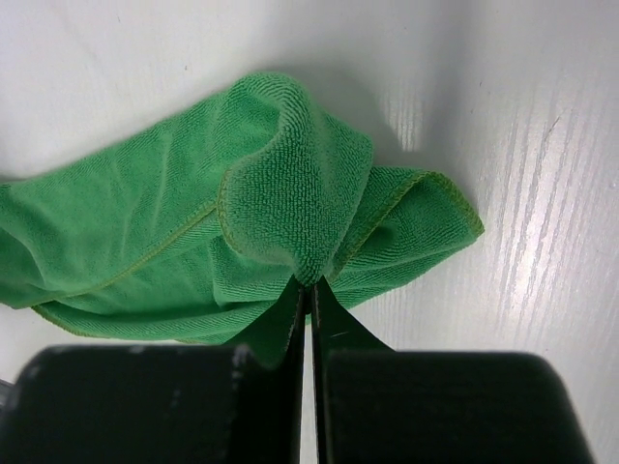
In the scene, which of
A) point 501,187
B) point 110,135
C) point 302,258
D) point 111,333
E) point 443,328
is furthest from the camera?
point 111,333

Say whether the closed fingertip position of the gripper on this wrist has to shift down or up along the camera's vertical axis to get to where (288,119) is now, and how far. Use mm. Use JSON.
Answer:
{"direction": "up", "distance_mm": 62}

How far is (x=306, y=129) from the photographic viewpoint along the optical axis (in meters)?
0.16

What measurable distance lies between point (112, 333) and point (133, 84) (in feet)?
0.62

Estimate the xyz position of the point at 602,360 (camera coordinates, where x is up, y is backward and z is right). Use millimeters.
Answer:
(-64, -182, 138)

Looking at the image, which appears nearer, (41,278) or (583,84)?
(583,84)

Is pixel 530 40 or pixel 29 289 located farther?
pixel 29 289

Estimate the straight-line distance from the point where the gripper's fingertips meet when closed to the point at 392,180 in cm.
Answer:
6.2

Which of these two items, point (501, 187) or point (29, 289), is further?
point (29, 289)

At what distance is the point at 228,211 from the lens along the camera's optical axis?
15.2 centimetres

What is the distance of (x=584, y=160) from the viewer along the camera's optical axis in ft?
0.52

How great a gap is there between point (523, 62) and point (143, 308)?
28.0 cm

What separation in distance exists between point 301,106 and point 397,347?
0.15 m

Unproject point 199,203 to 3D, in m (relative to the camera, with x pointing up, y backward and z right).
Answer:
(0.016, -0.222, -0.069)

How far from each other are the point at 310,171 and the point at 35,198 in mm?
247

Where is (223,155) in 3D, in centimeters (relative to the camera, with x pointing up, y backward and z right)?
(4.0, -20.2, -5.0)

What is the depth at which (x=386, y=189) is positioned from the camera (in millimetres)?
179

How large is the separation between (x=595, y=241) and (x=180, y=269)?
0.23m

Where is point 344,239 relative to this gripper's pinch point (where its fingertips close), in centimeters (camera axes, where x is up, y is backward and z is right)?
(1.3, -3.2, 1.4)

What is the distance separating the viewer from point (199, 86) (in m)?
0.21

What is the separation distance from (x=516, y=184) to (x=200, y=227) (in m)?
0.17

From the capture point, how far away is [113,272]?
0.888ft

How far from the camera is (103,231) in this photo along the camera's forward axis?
0.27m

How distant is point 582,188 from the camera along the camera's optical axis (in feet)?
0.53

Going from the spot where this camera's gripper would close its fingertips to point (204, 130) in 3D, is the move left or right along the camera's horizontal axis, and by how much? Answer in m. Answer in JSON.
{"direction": "left", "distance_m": 0.061}

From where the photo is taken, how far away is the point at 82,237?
0.28 meters

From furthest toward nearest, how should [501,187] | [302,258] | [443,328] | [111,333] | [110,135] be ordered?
[111,333] > [110,135] > [443,328] > [501,187] > [302,258]
